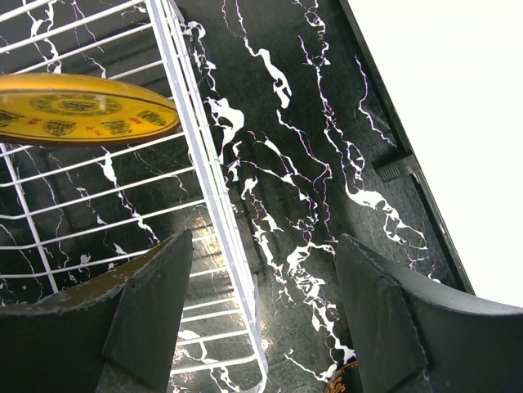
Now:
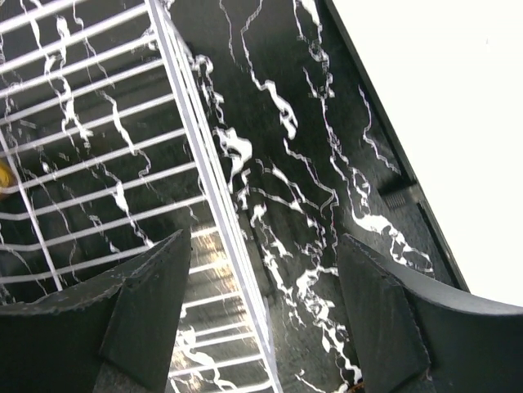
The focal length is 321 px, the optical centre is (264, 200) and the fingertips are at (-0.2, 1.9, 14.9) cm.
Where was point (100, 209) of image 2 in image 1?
[87, 179]
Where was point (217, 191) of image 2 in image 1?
[207, 163]
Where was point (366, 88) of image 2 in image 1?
[363, 56]
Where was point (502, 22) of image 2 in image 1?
out of view
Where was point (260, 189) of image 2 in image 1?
[251, 162]
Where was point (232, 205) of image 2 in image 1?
[222, 177]
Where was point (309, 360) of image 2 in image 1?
[298, 339]
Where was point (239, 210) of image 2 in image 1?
[229, 181]
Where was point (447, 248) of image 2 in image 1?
[442, 222]
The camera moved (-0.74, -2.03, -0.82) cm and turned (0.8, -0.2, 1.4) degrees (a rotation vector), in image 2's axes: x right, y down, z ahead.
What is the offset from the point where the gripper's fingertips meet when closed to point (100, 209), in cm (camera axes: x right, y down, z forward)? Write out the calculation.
Match in image 1: (87, 179)
Lens distortion: small
Without the rotation = (87, 179) rotated by (-0.8, 0.2, -1.4) degrees = (88, 188)
Parallax in y = 188 - 209 = -21 px
Pixels from centre = 188 - 200 = -12 px
Depth = (focal length * move down - pixels from centre * move ahead) / parallax = (321 * (-2.03) - (-12) * (-0.82)) / (-21) = (-651.63 - 9.84) / (-21) = -661.47 / (-21) = 31.5 cm
Right of the camera ~ -16.3 cm
Down from the camera ~ 0.9 cm
Offset = (right, down, depth) - fingertips = (-16.3, 0.9, 31.5) - (-0.2, 1.9, 14.9) = (-16.1, -1.0, 16.6) cm
Between the fingers? no
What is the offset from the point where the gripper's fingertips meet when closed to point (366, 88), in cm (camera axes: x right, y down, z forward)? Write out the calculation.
Match in image 1: (363, 56)
Lens distortion: small
Without the rotation = (363, 56) rotated by (-0.8, 0.2, -1.4) degrees = (360, 59)
Parallax in y = 59 - 88 = -29 px
Pixels from centre = 59 - 200 = -141 px
Depth = (focal length * move down - pixels from centre * move ahead) / parallax = (321 * (-2.03) - (-141) * (-0.82)) / (-29) = (-651.63 - 115.62) / (-29) = -767.25 / (-29) = 26.5 cm
Right of the camera = (x - centre x) * depth / focal length = (366 - 264) * 26.5 / 321 = 8.4 cm
Down from the camera = (y - centre y) * depth / focal length = (88 - 200) * 26.5 / 321 = -9.2 cm
Offset = (right, down, depth) - fingertips = (8.4, -9.2, 26.5) - (-0.2, 1.9, 14.9) = (8.6, -11.1, 11.6) cm
Between the fingers? no
